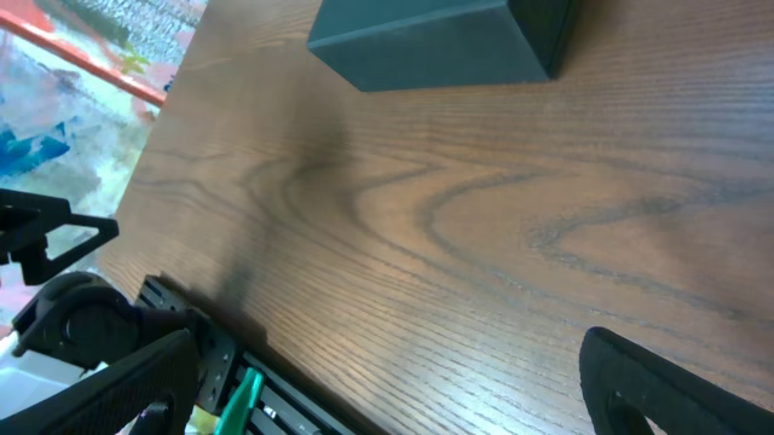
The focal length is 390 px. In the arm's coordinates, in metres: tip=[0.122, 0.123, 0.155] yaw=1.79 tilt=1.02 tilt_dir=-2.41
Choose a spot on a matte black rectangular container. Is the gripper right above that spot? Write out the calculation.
Matte black rectangular container: pixel (399, 44)
Going straight down, the gripper lands at: (575, 375)
Gap right in the image ≈ -0.065 m
Gap up in the image ≈ 0.229 m
Image right, in the arm's axes = (cos(yaw), sin(yaw)) = (cos(1.79), sin(1.79)) = (-0.217, 0.976)
Image up, in the arm's axes = (-sin(yaw), cos(yaw)) = (-0.976, -0.217)
Move = gap right · image right + gap up · image up = -0.065 · (-0.217, 0.976) + 0.229 · (-0.976, -0.217) = (-0.209, -0.113) m
Goal = tip + move = (0.122, 0.123) + (-0.209, -0.113) = (-0.087, 0.010) m
Distance to move = √((-0.209)² + (-0.113)²) = 0.238 m
Lined up (within 0.02 m)? 0.238 ≥ 0.02, so no
